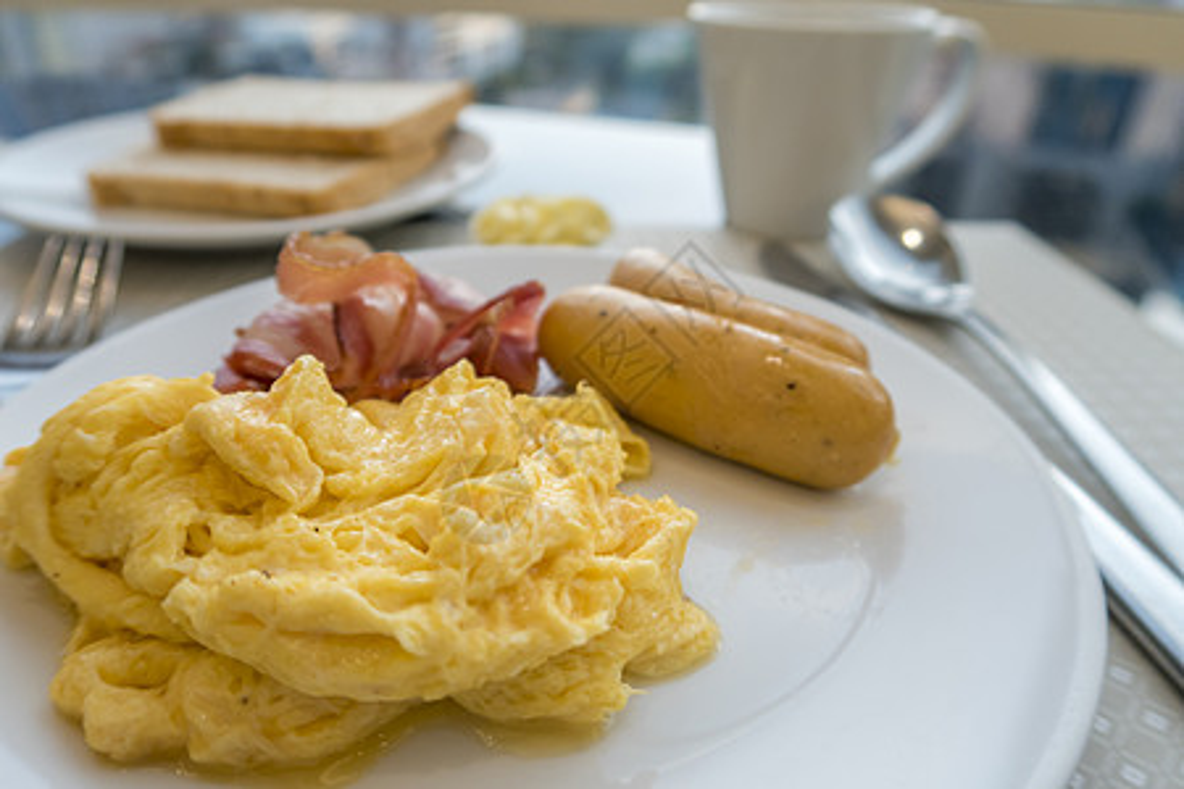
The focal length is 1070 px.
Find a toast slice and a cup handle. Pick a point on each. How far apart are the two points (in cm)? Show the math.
Toast slice: at (253, 180), depth ≈ 37.2 cm
Cup handle: at (940, 111), depth ≈ 41.8 cm
Gap across the image ≈ 25.5 cm
Depth gap = 41.8 − 37.2 = 4.6 cm
Straight-line distance = √(gap across the image² + depth gap²) = √(25.5² + 4.6²) = 25.9 cm
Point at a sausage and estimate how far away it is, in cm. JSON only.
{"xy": [724, 385], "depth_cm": 25.7}
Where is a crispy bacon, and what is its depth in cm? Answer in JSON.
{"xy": [382, 324], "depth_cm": 26.6}
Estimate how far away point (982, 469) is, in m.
0.25
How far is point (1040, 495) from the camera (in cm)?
23.5
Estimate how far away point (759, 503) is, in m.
0.25
